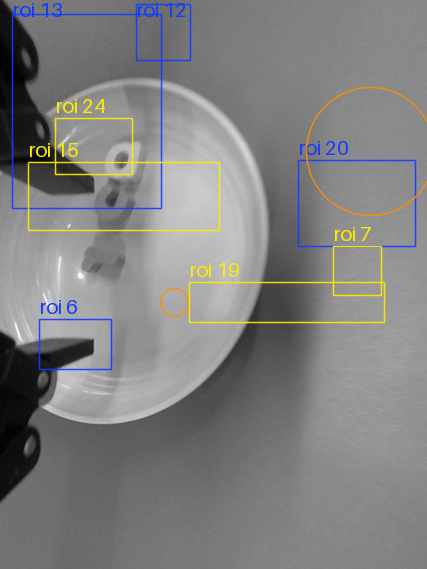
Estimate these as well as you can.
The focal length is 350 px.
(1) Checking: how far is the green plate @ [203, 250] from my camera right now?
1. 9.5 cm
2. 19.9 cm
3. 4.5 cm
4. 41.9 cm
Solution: 2
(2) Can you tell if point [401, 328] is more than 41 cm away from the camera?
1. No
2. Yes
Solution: 1
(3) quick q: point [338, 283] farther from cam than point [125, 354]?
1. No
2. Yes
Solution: 1
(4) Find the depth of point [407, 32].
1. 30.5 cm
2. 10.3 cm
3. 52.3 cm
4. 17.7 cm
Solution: 4
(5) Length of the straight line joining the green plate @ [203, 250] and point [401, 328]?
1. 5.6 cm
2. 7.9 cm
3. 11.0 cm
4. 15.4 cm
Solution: 3
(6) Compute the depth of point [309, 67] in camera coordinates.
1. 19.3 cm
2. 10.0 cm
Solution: 1
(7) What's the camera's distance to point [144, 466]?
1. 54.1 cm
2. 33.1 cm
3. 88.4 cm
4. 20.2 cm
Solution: 4
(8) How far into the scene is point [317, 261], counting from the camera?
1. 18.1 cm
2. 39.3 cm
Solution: 1
